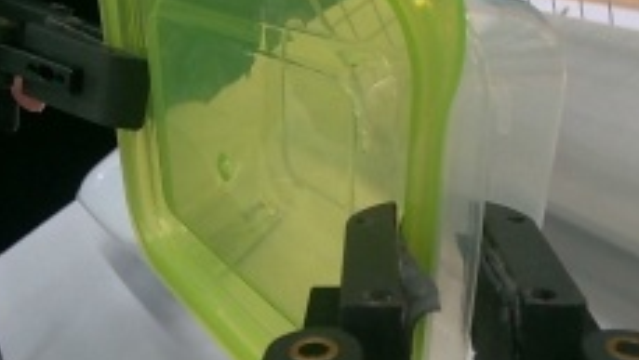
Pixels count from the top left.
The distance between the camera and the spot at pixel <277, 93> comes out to 0.170 metres.
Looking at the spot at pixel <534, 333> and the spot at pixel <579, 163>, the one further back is the spot at pixel <579, 163>.
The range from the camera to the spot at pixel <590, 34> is 0.413 metres.
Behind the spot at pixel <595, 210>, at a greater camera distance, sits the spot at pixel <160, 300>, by 0.109 metres.
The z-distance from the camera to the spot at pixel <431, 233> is 0.085 metres.
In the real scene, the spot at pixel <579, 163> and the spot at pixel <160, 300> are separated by 0.288 metres, point to point.
